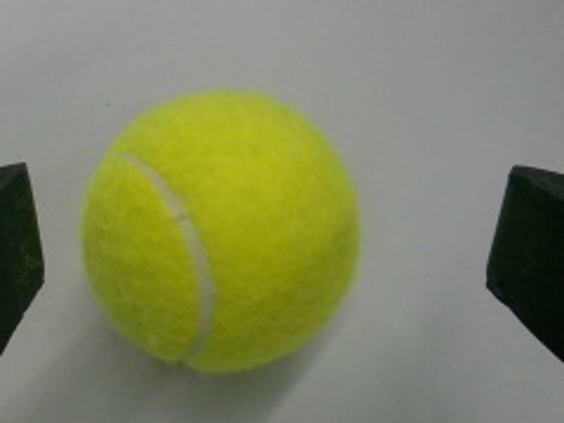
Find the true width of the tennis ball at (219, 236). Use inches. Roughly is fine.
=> 2 in.
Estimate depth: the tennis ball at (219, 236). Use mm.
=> 94 mm.
